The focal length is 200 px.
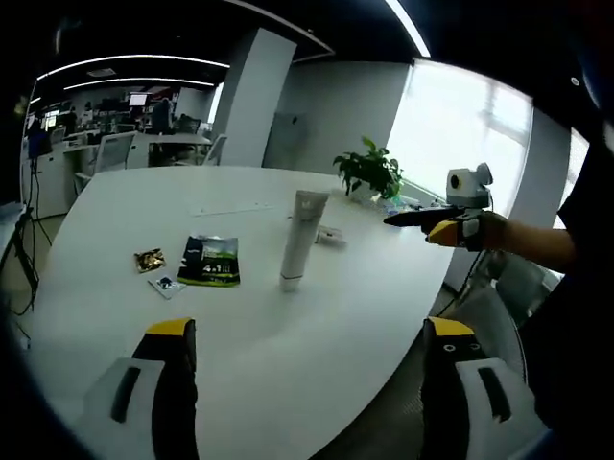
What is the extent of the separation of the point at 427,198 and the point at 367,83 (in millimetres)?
1875

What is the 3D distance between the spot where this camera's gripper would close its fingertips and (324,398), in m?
0.176

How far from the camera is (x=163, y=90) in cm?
364.8

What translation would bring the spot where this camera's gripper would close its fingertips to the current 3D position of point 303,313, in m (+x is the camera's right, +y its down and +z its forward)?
(-0.010, 0.090, 0.197)

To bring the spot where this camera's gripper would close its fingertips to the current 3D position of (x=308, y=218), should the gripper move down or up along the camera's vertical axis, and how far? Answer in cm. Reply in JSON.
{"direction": "up", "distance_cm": 6.7}

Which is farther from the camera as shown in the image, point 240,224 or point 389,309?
point 240,224

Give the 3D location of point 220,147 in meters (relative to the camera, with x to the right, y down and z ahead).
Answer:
(-0.939, -0.859, 1.826)

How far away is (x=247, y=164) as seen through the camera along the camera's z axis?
300.0 cm

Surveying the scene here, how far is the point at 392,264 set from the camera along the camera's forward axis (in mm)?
561

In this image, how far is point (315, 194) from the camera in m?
0.292

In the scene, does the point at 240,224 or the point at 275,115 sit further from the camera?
the point at 275,115

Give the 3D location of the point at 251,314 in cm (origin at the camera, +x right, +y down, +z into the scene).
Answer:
(-9.2, 13.2, 28.8)

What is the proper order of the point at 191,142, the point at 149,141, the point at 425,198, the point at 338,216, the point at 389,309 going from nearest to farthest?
the point at 389,309 → the point at 338,216 → the point at 149,141 → the point at 191,142 → the point at 425,198

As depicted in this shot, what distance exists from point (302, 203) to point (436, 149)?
8.142 ft

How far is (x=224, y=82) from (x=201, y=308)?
11.545 feet

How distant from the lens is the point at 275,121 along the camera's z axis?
3635 millimetres

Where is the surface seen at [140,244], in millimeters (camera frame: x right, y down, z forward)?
(-366, 32, 322)

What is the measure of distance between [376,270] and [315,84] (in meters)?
3.612

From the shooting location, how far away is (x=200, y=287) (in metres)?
0.300

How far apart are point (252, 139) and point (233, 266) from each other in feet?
9.732

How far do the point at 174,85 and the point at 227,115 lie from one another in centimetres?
412.8

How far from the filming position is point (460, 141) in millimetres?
1754

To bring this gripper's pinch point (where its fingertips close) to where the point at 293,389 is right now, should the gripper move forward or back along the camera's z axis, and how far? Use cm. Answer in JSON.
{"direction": "forward", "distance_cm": 7.1}

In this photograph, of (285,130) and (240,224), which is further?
(285,130)

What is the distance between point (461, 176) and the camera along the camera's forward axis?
0.813 ft

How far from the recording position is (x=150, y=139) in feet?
5.312

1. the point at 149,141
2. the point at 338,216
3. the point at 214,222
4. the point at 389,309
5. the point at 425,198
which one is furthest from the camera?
the point at 425,198
